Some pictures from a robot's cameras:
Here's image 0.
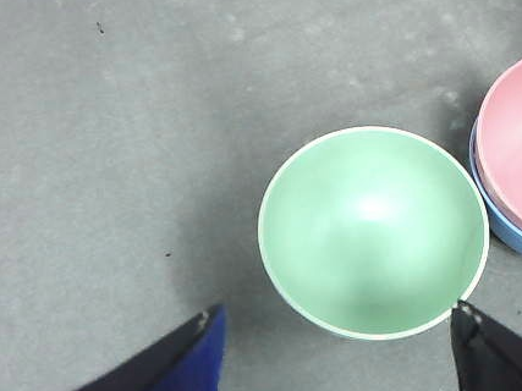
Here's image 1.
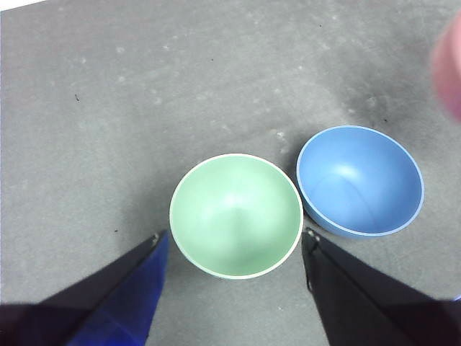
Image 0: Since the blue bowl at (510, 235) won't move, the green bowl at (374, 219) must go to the right in the image to meet it.
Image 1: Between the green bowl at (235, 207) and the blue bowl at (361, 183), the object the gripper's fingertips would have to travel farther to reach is the blue bowl.
